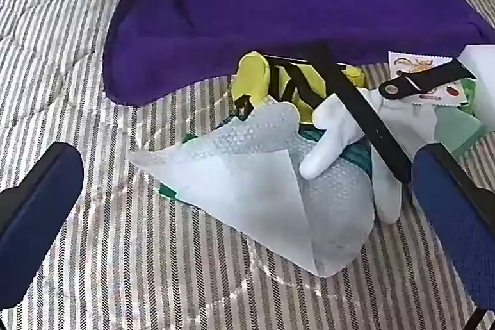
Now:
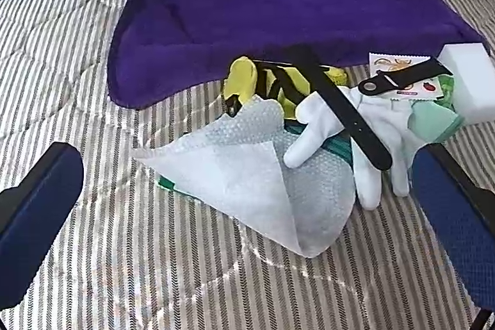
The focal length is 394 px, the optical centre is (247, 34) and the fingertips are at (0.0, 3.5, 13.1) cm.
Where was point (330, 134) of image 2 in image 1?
[349, 142]
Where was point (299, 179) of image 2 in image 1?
[316, 191]
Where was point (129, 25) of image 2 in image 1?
[127, 13]
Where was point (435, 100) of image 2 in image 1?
[458, 106]
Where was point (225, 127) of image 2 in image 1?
[235, 134]
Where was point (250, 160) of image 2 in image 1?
[262, 169]
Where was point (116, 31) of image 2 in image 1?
[114, 18]
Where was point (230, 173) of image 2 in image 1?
[240, 184]
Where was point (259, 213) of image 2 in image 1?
[270, 228]
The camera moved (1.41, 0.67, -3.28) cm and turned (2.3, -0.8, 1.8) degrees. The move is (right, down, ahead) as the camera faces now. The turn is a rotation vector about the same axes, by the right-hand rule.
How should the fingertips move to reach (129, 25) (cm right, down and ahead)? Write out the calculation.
Match in image 1: (127, 13)
Lens distortion: small
Without the rotation = (127, 13) rotated by (-2.3, 0.8, -1.8) degrees = (133, 33)
Disparity in y = 33 - 25 = 8 px, too small to triangulate
Depth by eye ~ 36.3 cm
Right of the camera ~ -11.2 cm
Down from the camera ~ -0.8 cm
Offset = (right, down, depth) - fingertips = (-11.2, -0.8, 36.3) - (0.0, 3.5, 13.1) = (-11.2, -4.3, 23.2) cm
Between the fingers? no
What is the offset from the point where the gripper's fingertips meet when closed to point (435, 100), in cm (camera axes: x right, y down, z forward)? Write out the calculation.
Match in image 1: (458, 106)
Lens distortion: too large to triangulate
Depth by eye ~ 32.4 cm
Right of the camera ~ 17.0 cm
Down from the camera ~ 6.0 cm
Offset = (right, down, depth) - fingertips = (17.0, 6.0, 32.4) - (0.0, 3.5, 13.1) = (17.0, 2.5, 19.3) cm
Between the fingers? no
